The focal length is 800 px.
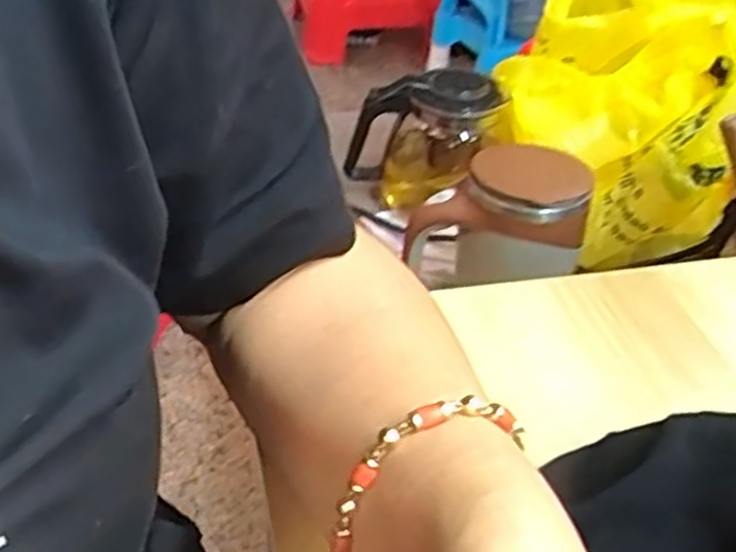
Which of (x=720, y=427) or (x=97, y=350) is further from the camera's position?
(x=720, y=427)

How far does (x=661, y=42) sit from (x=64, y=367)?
0.65 m

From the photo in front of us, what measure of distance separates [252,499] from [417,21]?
6.661ft

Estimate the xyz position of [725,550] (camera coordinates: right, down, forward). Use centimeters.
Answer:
(12.9, 10.0, 29.8)

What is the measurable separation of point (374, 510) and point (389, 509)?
0.40 inches

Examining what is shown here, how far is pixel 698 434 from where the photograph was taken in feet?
1.03

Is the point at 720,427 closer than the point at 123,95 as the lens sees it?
No

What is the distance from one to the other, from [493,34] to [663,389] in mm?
1515

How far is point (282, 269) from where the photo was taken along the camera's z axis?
29.2cm

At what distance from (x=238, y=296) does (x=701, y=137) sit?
0.46 metres

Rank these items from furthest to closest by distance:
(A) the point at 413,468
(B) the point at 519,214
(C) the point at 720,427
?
(B) the point at 519,214, (C) the point at 720,427, (A) the point at 413,468

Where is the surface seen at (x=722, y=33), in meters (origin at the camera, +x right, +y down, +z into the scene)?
(0.266, -0.183, 0.638)

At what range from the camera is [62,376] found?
16.8 centimetres

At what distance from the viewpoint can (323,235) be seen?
283 mm

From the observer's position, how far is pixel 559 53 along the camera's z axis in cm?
75.2

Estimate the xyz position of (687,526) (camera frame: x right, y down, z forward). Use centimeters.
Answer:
(11.9, 9.4, 30.5)

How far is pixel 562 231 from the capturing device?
0.59m

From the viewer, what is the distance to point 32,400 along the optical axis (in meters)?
0.16

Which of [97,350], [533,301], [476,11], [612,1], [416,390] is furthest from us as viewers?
[476,11]

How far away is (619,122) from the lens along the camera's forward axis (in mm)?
680

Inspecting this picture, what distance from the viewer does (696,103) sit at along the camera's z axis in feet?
2.16

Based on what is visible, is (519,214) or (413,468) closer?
(413,468)

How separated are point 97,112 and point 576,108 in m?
0.59
